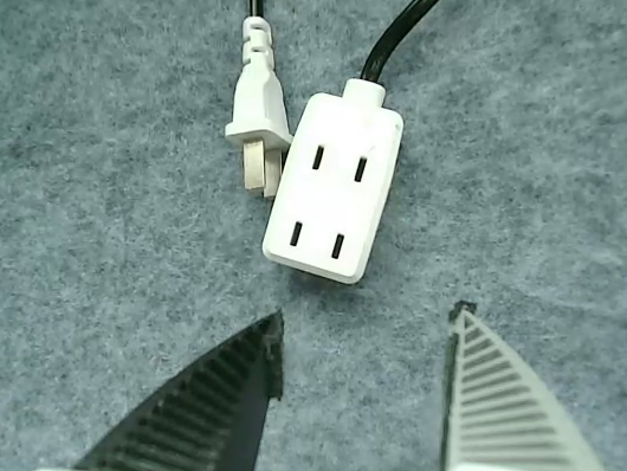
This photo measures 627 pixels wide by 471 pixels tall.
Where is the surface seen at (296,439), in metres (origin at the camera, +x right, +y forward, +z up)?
(-0.005, 0.169, -0.065)

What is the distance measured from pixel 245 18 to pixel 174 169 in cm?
5.2

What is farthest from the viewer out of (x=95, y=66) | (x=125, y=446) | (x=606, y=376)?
(x=95, y=66)

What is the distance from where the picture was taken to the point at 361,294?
165mm

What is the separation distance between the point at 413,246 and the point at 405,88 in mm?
47

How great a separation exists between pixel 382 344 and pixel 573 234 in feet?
0.207

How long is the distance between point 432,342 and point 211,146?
0.304 ft

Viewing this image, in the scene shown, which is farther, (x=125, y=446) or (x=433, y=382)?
(x=433, y=382)

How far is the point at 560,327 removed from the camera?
0.156 metres

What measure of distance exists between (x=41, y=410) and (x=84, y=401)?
0.017m

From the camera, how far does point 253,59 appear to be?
157 millimetres

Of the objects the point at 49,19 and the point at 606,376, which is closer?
the point at 606,376

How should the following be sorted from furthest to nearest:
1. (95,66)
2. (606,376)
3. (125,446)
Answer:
(95,66)
(606,376)
(125,446)

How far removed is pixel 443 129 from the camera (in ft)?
0.524

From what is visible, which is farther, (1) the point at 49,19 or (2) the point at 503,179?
(1) the point at 49,19

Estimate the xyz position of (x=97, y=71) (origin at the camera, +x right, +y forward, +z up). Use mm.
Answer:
(-72, 177, 54)

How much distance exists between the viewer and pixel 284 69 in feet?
0.549

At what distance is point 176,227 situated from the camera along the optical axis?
174 millimetres

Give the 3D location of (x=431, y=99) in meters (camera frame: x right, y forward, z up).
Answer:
(0.035, 0.160, 0.040)

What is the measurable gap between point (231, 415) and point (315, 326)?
76mm

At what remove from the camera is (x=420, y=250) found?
0.162m

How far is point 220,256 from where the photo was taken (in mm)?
172

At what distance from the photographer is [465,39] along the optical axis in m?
0.158
